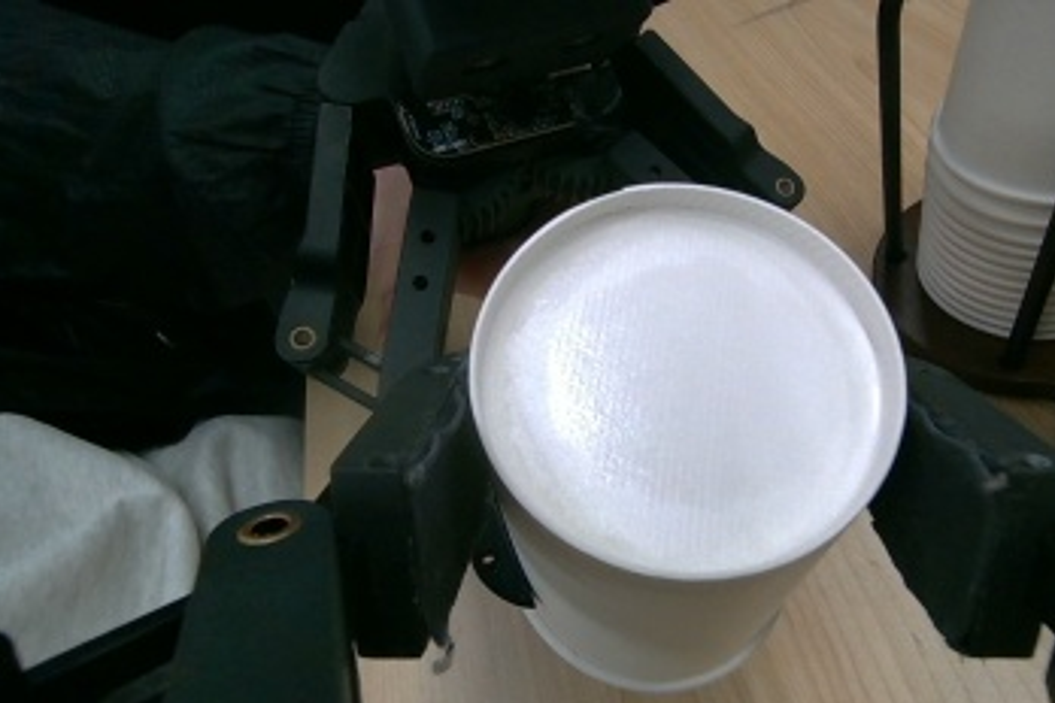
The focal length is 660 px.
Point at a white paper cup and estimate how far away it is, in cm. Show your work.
Position in the image: (686, 362)
Endpoints: (491, 290), (824, 547)
Apparent span = sqrt((824 - 491)**2 + (547 - 290)**2) = 421 px
Actual span ~ 5.1 cm
Distance = focal length * actual span / apparent span = 660 * 5.1 / 421 = 8.0 cm
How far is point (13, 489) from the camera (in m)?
0.25
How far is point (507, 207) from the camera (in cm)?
15.3
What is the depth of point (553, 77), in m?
0.14
